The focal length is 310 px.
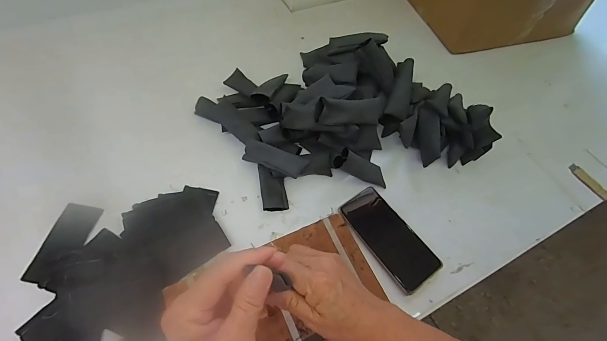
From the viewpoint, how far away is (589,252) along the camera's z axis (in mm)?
1322

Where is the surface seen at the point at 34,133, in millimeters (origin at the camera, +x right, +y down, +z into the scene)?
(-474, -65, 544)

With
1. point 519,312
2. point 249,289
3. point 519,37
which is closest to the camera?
point 249,289

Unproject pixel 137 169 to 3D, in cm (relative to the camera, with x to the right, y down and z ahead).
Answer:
(-28.1, -0.2, 52.3)

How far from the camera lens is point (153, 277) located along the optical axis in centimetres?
43.3

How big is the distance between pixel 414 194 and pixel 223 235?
0.322 meters

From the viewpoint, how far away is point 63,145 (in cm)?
52.7

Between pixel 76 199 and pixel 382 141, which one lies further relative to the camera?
pixel 382 141

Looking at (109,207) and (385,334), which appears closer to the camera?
(385,334)

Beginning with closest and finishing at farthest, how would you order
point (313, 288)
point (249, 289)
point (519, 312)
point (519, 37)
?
point (249, 289), point (313, 288), point (519, 37), point (519, 312)

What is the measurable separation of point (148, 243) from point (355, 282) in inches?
12.31

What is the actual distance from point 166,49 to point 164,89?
13.7cm

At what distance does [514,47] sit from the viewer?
673mm

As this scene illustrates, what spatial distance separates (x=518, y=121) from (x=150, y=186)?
68.8cm

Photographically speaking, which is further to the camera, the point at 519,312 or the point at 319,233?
the point at 519,312

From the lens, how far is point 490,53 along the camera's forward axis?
663 millimetres

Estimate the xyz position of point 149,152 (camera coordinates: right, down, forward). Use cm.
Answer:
(-26.9, -3.1, 53.9)

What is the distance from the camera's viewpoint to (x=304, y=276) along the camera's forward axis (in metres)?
0.272

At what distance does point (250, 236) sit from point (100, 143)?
316 mm

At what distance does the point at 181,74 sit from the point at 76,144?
23.6 cm

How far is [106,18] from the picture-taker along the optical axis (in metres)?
0.714

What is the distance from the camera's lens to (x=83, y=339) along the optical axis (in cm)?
38.7

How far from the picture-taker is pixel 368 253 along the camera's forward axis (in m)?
0.463
